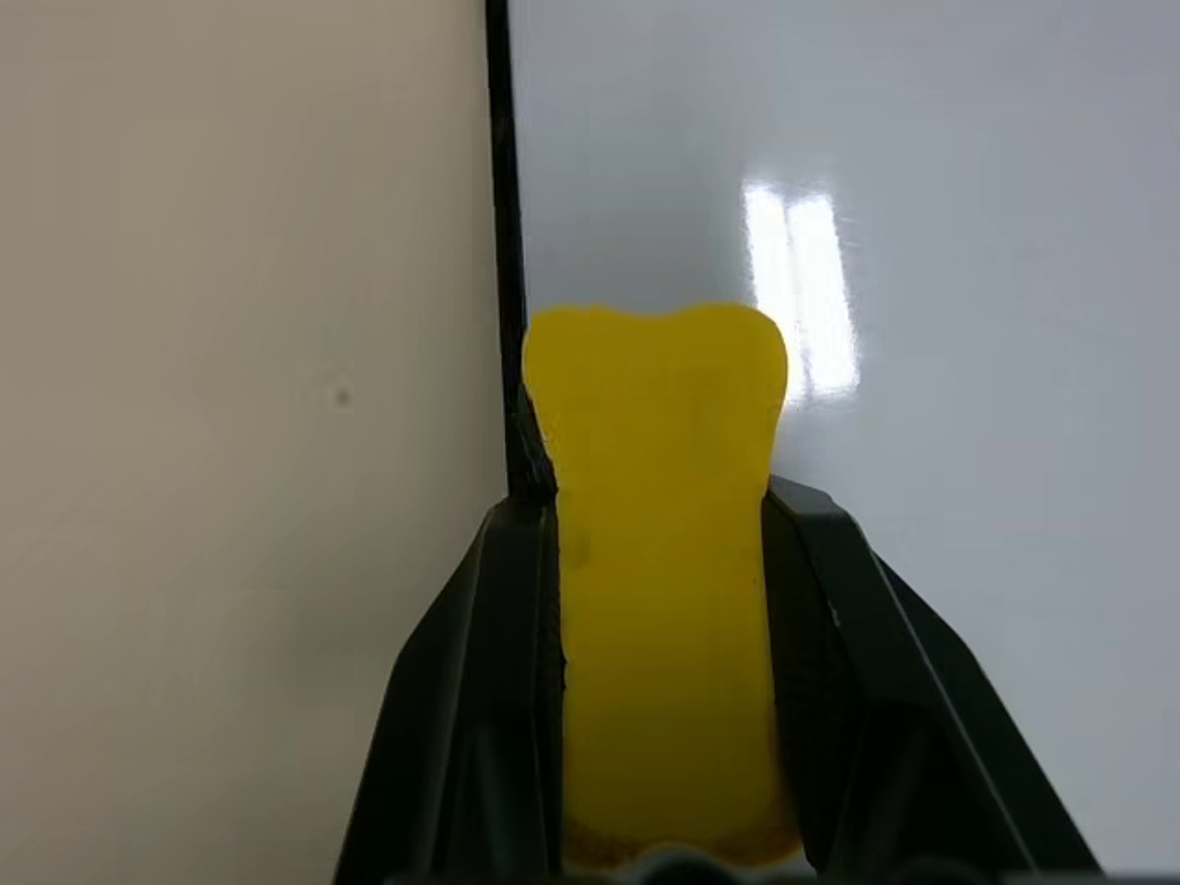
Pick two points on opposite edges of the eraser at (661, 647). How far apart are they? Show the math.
Physical size ≈ 5.8 cm
Opposite edges: (654, 314), (666, 843)
Size in the image = √((666 - 654)² + (843 - 314)²) = 529 px
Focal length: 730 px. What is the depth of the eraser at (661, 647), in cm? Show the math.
Depth = focal length × physical size / size in the image = 730 × 5.8 / 529 = 8.0 cm
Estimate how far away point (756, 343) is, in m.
0.089
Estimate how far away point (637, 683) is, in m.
0.076
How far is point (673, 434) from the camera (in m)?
0.086
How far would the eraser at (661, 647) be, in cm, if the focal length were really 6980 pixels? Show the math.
Depth = focal length × physical size / size in the image = 6980 × 5.8 / 529 = 76.5 cm
